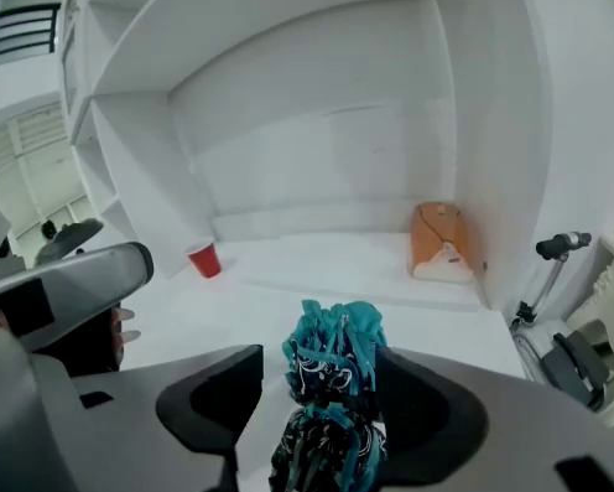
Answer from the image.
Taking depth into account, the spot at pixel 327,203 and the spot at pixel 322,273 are 8 in apart.
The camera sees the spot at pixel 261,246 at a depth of 20 in.
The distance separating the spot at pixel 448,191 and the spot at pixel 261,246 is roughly 19 in.
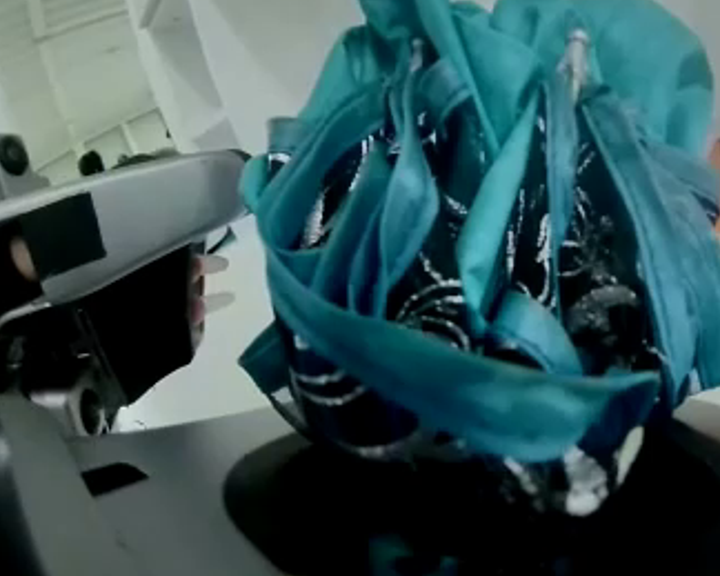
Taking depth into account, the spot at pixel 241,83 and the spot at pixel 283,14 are 6 in apart.
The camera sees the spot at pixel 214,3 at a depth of 17 in.
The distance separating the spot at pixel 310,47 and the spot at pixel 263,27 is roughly 4 in.
